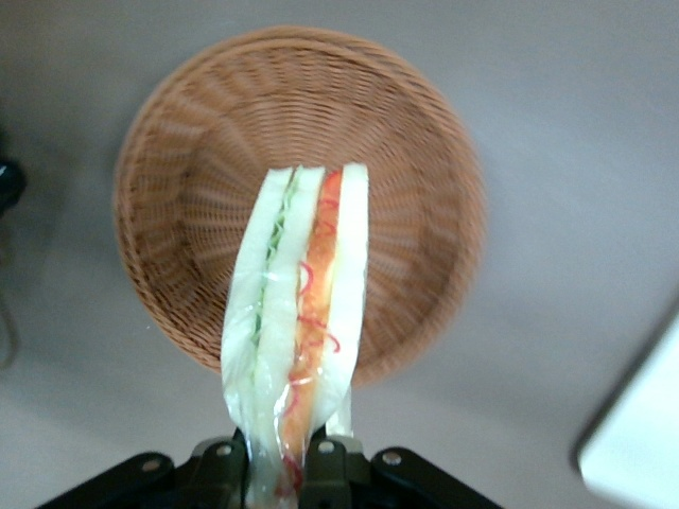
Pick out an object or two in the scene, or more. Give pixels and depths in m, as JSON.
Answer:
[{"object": "sandwich", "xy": [299, 318], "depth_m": 0.131}, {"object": "tray", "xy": [637, 425], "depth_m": 0.428}, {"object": "basket", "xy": [191, 159], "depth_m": 0.354}]

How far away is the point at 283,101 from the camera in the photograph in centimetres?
34.3

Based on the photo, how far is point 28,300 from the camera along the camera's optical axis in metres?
0.403

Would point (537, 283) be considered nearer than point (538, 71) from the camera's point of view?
No

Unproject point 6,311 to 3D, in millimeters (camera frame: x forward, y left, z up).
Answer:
(406, 333, -51)

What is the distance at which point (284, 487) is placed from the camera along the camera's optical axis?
4.59 inches

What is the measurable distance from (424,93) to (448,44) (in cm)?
7.6

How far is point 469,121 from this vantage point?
1.175 feet

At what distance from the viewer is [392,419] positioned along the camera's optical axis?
0.432m

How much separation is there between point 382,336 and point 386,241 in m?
0.085

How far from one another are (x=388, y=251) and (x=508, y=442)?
0.253 meters

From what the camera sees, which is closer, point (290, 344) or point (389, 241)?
point (290, 344)

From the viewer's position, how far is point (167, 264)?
0.358 m

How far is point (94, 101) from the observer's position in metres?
0.357

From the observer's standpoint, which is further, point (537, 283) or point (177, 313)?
point (537, 283)

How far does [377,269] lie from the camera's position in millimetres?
376

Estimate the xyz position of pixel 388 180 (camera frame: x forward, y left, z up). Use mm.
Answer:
(358, -40, 69)

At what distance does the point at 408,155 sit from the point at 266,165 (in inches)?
4.85
